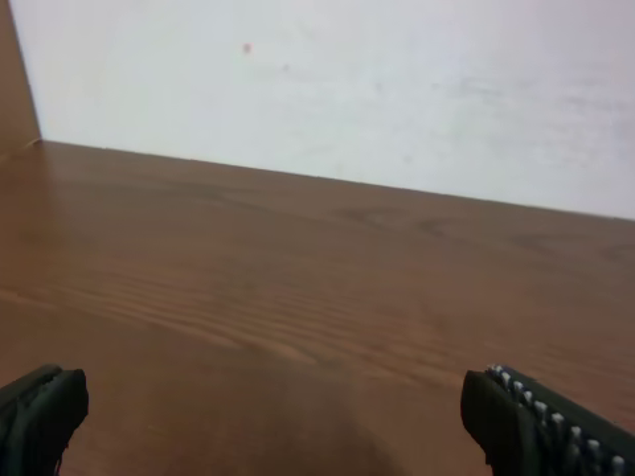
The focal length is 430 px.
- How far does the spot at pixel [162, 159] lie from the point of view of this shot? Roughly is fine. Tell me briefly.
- 63 cm from the camera.
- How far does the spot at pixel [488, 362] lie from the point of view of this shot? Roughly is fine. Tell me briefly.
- 34 cm from the camera.
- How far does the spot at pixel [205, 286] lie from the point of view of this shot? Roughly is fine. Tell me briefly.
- 39 cm from the camera.
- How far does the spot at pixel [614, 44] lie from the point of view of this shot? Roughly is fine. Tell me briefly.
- 50 cm from the camera.
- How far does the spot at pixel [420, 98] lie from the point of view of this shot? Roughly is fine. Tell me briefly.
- 55 cm from the camera.
